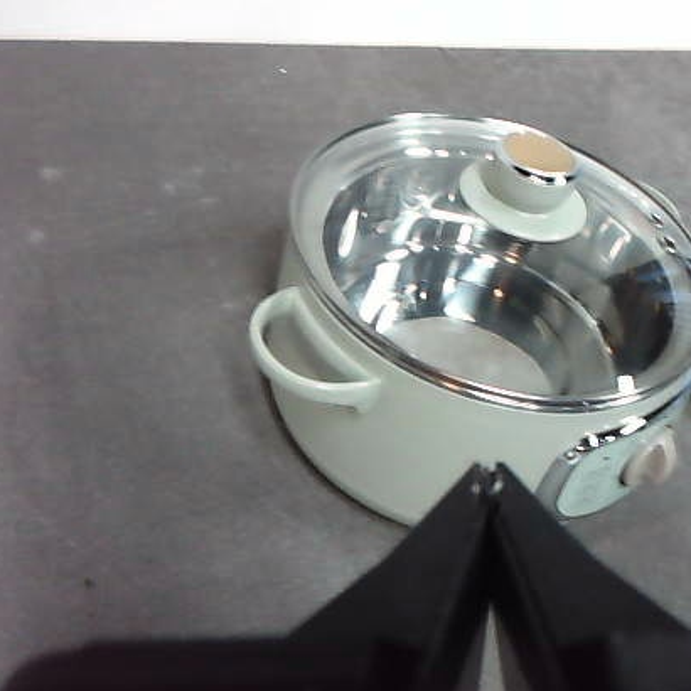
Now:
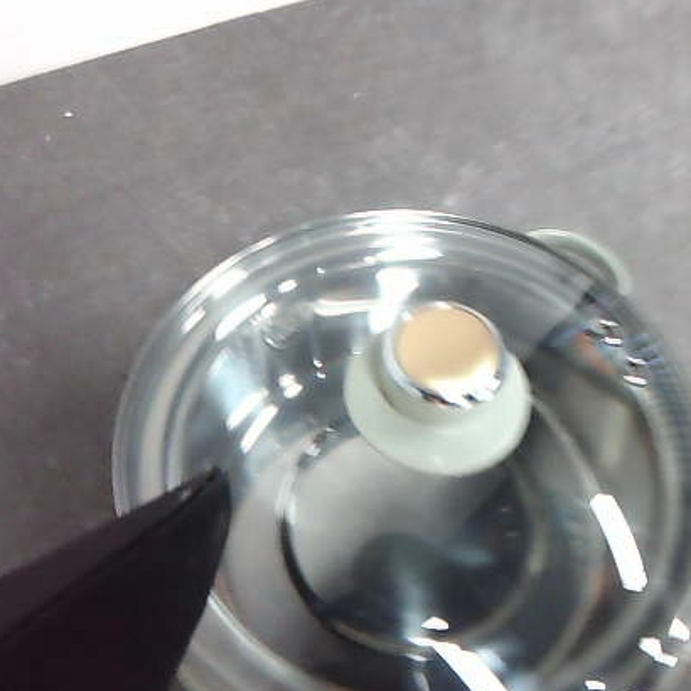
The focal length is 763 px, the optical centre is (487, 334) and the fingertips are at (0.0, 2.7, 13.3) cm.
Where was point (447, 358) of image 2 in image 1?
[536, 160]
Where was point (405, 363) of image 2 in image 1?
[509, 151]
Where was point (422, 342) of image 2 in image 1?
[522, 147]
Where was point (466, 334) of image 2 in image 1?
[552, 153]
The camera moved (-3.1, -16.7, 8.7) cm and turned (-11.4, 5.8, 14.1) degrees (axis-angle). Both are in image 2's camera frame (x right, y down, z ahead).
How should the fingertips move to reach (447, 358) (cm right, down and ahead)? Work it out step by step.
In image 1: (536, 160)
Lens distortion: small
Corrected for the turn = (536, 160) rotated by (11.4, -5.8, -14.1) degrees = (393, -6)
Shift in y = -6 − 358 = -364 px
Pixels from centre = -6 − 334 = -340 px
Depth = (focal length × move down − pixels from centre × move ahead) / shift = (763 × (-16.7) − (-340) × 8.7) / (-364) = (-12742.1 − (-2958)) / (-364) = -9784.1 / (-364) = 26.9 cm
Right of the camera = (x − centre x) × depth / focal length = (447 − 487) × 26.9 / 763 = -1.4 cm
Down from the camera = (y − centre y) × depth / focal length = (358 − 334) × 26.9 / 763 = 0.8 cm
Offset = (right, down, depth) − fingertips = (-1.4, 0.8, 26.9) − (0.0, 2.7, 13.3) = (-1.4, -1.9, 13.6) cm
Between the fingers? no
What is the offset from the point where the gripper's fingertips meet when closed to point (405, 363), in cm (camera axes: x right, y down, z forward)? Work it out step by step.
In image 1: (509, 151)
Lens distortion: small
Corrected for the turn = (509, 151) rotated by (11.4, -5.8, -14.1) degrees = (363, -10)
Shift in y = -10 − 363 = -373 px
Pixels from centre = -10 − 334 = -344 px
Depth = (focal length × move down − pixels from centre × move ahead) / shift = (763 × (-16.7) − (-344) × 8.7) / (-373) = (-12742.1 − (-2992.8)) / (-373) = -9749.3 / (-373) = 26.1 cm
Right of the camera = (x − centre x) × depth / focal length = (405 − 487) × 26.1 / 763 = -2.8 cm
Down from the camera = (y − centre y) × depth / focal length = (363 − 334) × 26.1 / 763 = 1.0 cm
Offset = (right, down, depth) − fingertips = (-2.8, 1.0, 26.1) − (0.0, 2.7, 13.3) = (-2.8, -1.7, 12.8) cm
Between the fingers? no
